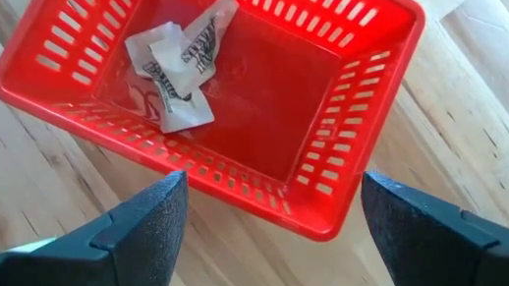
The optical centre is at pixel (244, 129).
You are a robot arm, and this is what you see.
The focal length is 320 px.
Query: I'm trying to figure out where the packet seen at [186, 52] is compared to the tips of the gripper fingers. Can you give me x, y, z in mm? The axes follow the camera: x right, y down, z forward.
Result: (-45, -61, 65)
